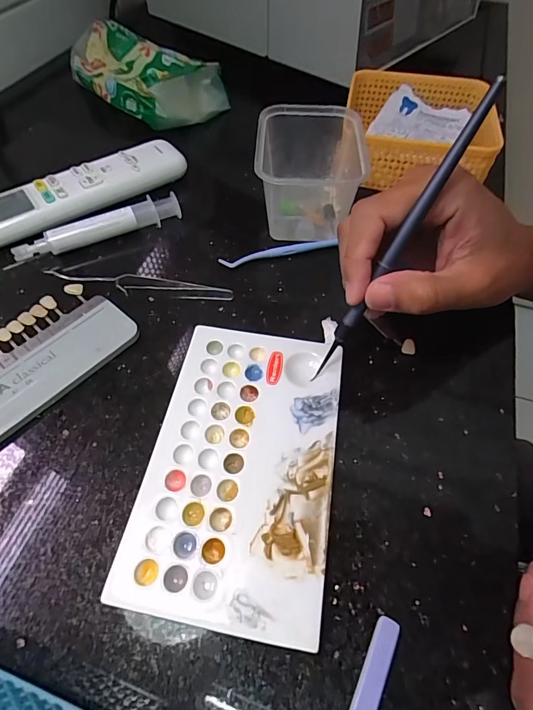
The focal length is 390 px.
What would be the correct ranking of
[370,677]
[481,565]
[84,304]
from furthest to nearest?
1. [84,304]
2. [481,565]
3. [370,677]

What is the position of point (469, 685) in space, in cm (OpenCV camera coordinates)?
(8.3, 13.6, 16.1)

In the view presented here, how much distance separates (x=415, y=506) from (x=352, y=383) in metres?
0.075

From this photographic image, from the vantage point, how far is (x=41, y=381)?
0.765 ft

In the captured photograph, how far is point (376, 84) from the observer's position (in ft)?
1.310

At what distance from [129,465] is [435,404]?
0.586 ft

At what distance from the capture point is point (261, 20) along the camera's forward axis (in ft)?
1.744

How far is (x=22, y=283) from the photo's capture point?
0.284 metres

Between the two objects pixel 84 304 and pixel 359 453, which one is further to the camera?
pixel 84 304

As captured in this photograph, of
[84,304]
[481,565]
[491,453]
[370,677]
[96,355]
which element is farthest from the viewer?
[84,304]

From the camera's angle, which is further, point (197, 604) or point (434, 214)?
point (434, 214)

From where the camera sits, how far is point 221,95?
47.2 centimetres

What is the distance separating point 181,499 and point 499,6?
3.144 feet

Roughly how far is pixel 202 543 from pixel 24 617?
0.083 metres

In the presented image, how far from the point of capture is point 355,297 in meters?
0.201

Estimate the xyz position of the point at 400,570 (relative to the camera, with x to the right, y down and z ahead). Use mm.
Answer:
(63, 102, 185)

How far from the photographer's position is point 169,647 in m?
0.168

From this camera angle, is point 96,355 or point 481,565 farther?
point 96,355

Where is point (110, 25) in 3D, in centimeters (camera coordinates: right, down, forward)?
(-18.6, -39.4, 47.1)

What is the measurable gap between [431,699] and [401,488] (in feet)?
0.277

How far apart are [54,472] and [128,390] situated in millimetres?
58

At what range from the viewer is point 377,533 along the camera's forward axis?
0.194m

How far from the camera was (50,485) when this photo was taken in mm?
206
